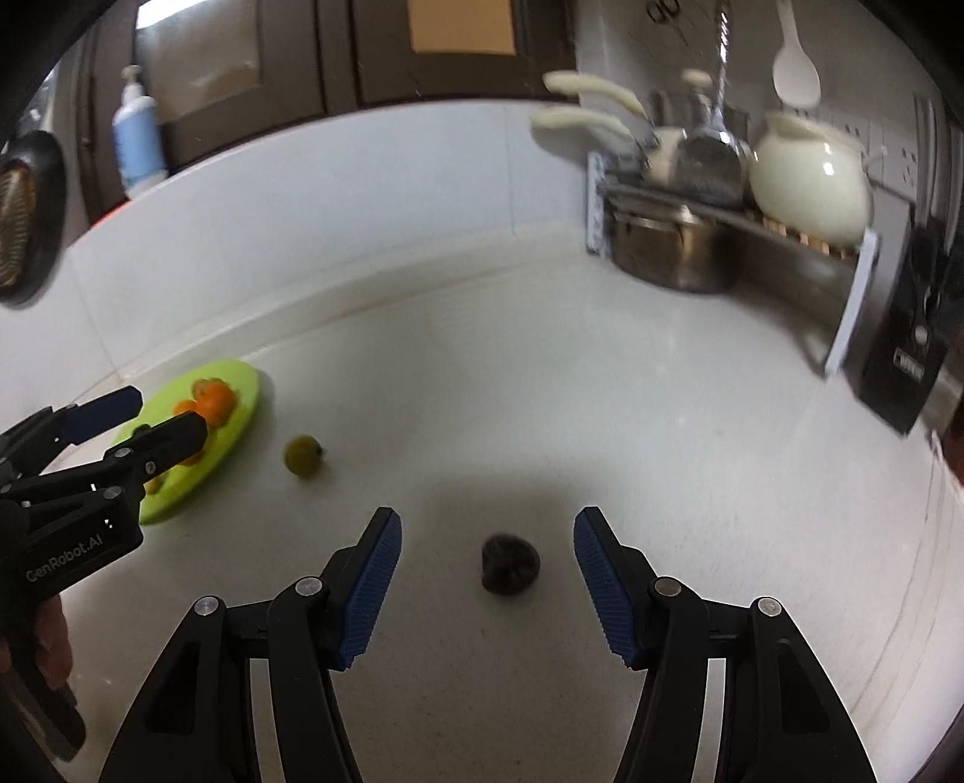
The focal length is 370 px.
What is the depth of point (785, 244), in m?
0.251
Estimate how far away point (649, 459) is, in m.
0.226
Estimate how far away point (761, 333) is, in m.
0.341
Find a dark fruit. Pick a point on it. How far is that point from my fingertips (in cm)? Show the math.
Where the fingertips would meet: at (490, 515), depth ≈ 12.9 cm
Dark fruit: at (510, 565), depth ≈ 15.7 cm
Ahead = object depth − fingertip depth = 15.7 − 12.9 = 2.8 cm
Right of the fingertips ≈ 0.9 cm
Down from the fingertips ≈ 3.2 cm
Distance = √(ahead² + right² + down²) = √(2.8² + 0.9² + 3.2²) = 4.3 cm
